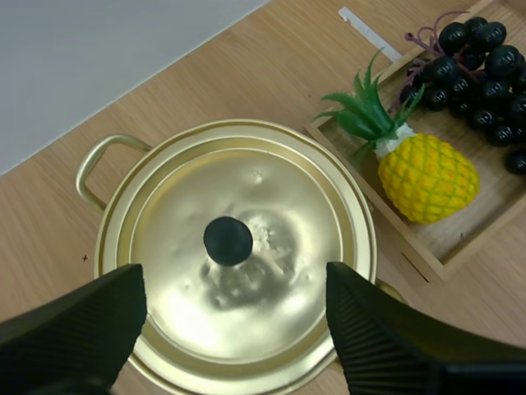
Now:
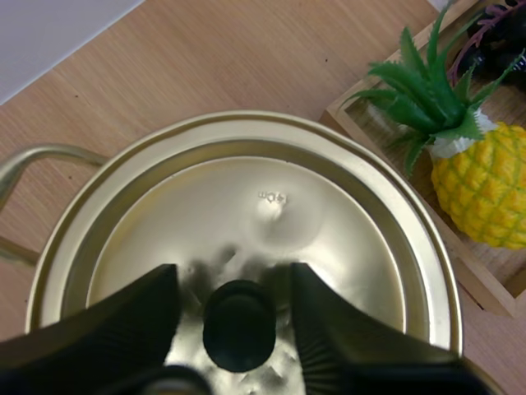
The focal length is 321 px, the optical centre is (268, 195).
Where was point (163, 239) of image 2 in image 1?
[184, 197]
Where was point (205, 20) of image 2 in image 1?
[224, 69]
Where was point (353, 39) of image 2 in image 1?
[330, 81]
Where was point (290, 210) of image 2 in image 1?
[268, 180]
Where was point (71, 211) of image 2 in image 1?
[130, 176]
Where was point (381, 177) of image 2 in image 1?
[327, 161]
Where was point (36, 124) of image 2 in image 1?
[102, 137]
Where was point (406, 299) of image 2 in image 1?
[343, 241]
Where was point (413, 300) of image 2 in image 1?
[347, 242]
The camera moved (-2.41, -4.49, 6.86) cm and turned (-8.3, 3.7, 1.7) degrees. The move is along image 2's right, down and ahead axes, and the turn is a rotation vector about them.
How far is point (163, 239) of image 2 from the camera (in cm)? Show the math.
Same point in image 1: (184, 197)
Lens distortion: small
With the camera's turn undone = (184, 197) rotated by (8.3, -3.7, -1.7) degrees = (160, 153)
Shift in y = 153 - 239 = -86 px
Pixels from centre = 153 - 195 = -42 px
Depth = (focal length · move down - pixels from centre · move ahead) / shift = (321 · (-4.49) - (-42) · 6.86) / (-86) = (-1441.29 - (-288.12)) / (-86) = -1153.17 / (-86) = 13.4 cm
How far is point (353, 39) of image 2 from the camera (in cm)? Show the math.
Same point in image 1: (330, 81)
Lens distortion: small
With the camera's turn undone = (330, 81) rotated by (8.3, -3.7, -1.7) degrees = (308, 25)
Shift in x = 308 - 353 = -45 px
Pixels from centre = 308 - 268 = 40 px
Depth = (focal length · move right - pixels from centre · move ahead) / shift = (321 · (-2.41) - 40 · 6.86) / (-45) = (-773.61 - 274.4) / (-45) = -1048.01 / (-45) = 23.3 cm
